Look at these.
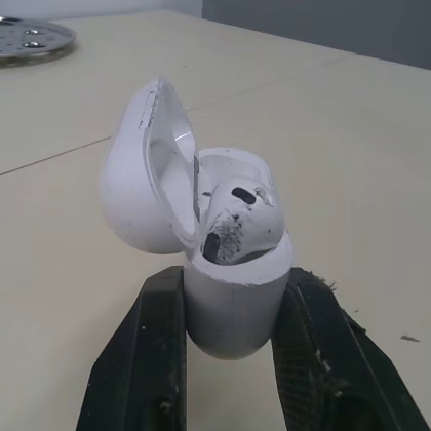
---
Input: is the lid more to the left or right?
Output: left
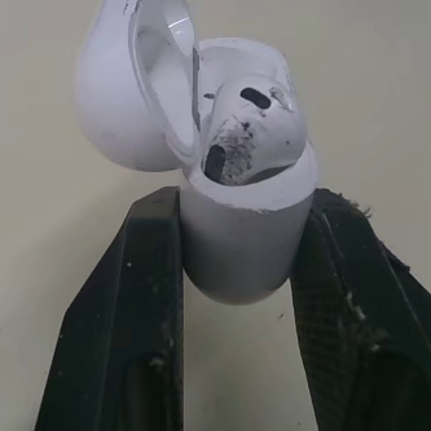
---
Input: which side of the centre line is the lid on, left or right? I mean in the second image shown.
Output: left
